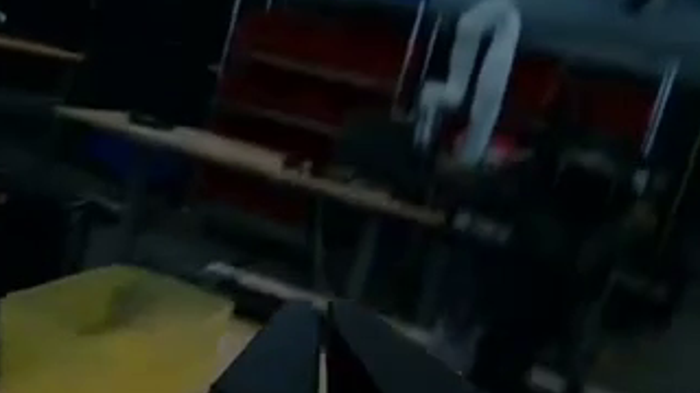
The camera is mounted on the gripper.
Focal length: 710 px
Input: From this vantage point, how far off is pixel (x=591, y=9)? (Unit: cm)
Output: 396.0 centimeters
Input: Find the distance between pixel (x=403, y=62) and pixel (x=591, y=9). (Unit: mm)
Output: 1047 millimeters
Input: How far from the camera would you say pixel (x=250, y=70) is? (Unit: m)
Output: 3.903 meters
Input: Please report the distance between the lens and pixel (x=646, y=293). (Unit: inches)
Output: 23.4 inches
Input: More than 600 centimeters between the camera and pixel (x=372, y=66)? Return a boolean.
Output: false
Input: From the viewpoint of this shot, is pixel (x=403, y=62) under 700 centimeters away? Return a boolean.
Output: true
